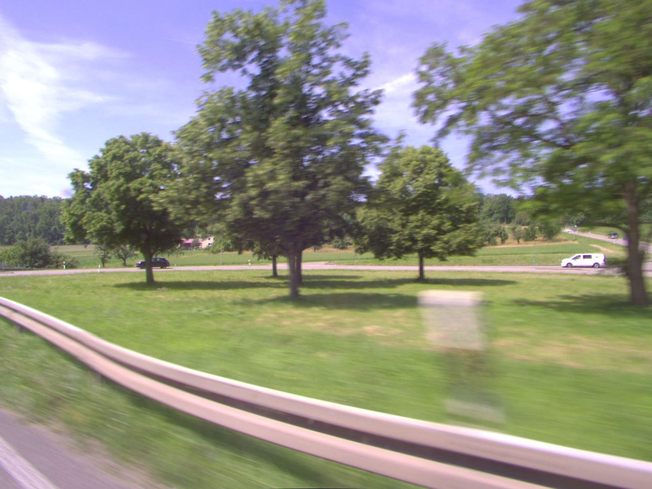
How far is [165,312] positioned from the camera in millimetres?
12795

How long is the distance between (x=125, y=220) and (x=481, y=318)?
849 inches

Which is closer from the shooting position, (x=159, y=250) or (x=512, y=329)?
(x=512, y=329)

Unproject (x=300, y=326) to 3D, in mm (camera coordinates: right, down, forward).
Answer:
(-722, 2159, 10959)

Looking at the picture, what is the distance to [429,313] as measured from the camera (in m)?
13.3

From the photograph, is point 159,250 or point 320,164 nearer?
point 320,164

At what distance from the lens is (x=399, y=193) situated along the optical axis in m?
32.6

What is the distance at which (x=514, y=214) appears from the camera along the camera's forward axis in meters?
21.4

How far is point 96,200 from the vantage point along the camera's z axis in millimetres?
25355

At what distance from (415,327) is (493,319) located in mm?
3215

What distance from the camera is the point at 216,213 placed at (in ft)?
56.9

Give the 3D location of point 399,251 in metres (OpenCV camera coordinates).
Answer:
(5.94, 0.54, 32.44)

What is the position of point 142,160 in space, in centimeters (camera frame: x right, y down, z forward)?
(-1194, -523, 2581)

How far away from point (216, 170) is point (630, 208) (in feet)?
52.8

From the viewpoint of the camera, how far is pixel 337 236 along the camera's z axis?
28.7 meters

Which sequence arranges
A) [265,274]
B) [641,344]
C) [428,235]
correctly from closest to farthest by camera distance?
1. [641,344]
2. [428,235]
3. [265,274]

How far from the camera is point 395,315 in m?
13.7

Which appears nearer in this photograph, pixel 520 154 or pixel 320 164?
pixel 520 154

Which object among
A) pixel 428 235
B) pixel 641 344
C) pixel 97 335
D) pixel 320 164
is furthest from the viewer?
pixel 428 235

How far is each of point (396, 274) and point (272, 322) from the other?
39497mm

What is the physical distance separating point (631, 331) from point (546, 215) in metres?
10.2

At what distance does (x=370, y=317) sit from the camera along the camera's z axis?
13002mm

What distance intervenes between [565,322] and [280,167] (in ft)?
33.3
